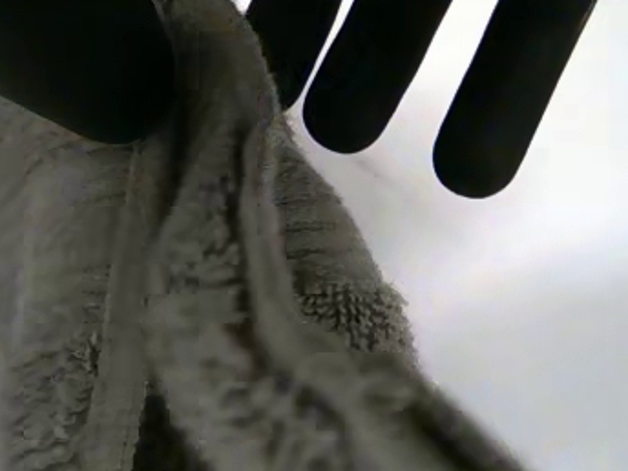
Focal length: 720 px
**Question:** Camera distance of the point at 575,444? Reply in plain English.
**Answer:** Estimated at 26.1 centimeters.

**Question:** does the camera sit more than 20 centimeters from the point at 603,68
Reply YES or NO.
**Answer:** YES.

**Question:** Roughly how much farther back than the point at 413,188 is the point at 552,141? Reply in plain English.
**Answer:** My estimate is 4.8 centimeters.

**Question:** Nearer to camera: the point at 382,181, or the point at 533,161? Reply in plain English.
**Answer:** Going with the point at 382,181.

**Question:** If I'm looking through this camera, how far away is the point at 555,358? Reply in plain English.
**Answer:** About 27.0 centimeters.

